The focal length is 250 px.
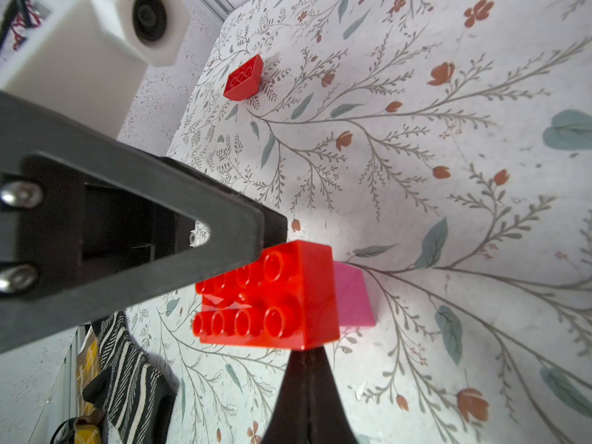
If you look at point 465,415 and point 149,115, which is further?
point 149,115

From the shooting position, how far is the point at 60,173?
7.1 cm

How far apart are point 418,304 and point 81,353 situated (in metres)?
0.618

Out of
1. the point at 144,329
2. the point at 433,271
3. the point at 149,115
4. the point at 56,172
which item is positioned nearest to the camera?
the point at 56,172

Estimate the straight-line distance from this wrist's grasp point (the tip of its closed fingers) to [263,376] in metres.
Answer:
0.110

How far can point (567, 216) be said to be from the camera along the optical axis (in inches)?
3.86

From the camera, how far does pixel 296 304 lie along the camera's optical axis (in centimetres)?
8.3

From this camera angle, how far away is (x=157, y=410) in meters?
0.248

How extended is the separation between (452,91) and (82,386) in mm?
626

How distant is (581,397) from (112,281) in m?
0.158

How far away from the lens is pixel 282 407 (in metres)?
0.065

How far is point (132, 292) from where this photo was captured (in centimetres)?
7.1

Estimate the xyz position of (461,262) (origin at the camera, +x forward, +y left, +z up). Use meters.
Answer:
(0.120, -0.083, -0.018)

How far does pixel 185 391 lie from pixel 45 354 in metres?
0.552

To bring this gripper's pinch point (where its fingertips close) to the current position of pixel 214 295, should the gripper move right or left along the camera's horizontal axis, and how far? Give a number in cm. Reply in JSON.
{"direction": "left", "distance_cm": 4.0}

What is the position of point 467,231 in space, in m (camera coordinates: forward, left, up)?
(0.121, -0.087, -0.004)

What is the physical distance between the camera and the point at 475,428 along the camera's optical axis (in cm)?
10.1

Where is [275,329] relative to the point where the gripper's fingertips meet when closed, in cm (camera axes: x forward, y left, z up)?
(-1.1, 1.2, 1.5)

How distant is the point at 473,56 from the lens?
0.468 ft

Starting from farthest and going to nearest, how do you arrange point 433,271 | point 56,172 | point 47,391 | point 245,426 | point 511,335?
point 47,391
point 245,426
point 433,271
point 511,335
point 56,172

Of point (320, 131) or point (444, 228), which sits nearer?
point (444, 228)

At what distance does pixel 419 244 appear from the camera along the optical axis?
0.136 metres

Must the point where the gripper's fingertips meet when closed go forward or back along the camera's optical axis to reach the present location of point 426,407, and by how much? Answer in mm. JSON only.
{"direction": "forward", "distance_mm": 18}

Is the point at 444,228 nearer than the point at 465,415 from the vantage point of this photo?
No

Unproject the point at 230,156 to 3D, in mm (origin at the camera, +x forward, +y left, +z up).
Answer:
(321, 82, 78)

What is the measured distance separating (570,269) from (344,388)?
0.389ft

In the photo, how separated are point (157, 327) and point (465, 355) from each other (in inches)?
13.26
